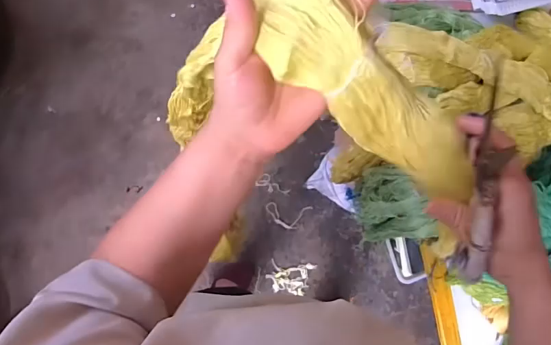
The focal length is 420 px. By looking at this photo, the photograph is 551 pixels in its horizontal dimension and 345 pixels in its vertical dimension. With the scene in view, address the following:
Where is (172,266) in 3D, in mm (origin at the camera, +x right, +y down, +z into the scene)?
(-83, 75, 324)

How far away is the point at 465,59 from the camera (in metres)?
0.732

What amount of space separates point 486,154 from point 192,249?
0.236 m

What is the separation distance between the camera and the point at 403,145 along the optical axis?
1.044ft

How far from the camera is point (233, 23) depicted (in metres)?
0.260

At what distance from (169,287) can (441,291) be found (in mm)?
600

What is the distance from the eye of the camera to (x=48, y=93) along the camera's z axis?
1.316 meters

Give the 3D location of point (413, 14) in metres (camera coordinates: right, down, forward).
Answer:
(0.287, -0.336, 0.817)

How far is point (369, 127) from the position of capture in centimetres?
31.0

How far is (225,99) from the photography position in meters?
0.292

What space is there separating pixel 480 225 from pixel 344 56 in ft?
0.517

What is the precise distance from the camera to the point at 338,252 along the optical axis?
56.80 inches

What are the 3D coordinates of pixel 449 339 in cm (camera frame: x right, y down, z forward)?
(34.5, 33.9, 75.3)

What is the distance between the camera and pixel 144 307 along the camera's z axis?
297mm

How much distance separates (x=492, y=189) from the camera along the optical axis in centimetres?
28.5
